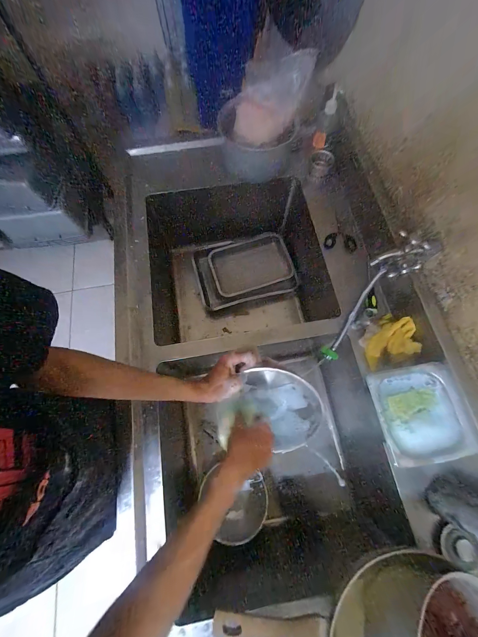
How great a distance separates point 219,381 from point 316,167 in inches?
31.71

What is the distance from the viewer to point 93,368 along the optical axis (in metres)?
0.389

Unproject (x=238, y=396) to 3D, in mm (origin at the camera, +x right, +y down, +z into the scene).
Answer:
(-2, 167, 529)

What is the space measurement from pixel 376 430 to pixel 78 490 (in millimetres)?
708

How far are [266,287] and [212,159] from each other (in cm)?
46.7

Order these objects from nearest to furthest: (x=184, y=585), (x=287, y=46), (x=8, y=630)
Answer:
1. (x=184, y=585)
2. (x=8, y=630)
3. (x=287, y=46)

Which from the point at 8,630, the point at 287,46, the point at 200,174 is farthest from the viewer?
the point at 200,174

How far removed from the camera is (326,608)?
1.418ft

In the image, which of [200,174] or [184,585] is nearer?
[184,585]

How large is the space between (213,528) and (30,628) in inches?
20.31

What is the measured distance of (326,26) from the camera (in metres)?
0.590

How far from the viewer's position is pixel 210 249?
102.8 cm

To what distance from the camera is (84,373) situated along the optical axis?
384mm

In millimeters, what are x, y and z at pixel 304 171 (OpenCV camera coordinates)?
(229, -513, 867)

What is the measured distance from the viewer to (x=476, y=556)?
47.7 cm

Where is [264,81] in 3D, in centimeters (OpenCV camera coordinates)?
(6.6, -60.7, 63.6)

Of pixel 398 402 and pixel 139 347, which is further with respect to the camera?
pixel 139 347

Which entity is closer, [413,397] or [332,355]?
[413,397]

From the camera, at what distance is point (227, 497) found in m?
0.358

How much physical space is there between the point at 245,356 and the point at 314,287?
0.616 metres

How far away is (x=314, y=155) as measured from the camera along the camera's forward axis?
0.821 metres

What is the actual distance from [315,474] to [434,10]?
119.2 cm

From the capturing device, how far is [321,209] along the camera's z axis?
91.7 cm
